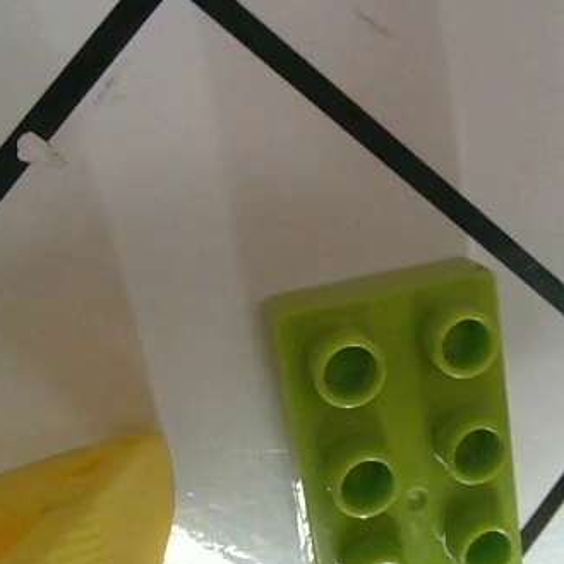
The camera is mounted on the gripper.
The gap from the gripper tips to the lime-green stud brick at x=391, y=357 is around 0.015 m.
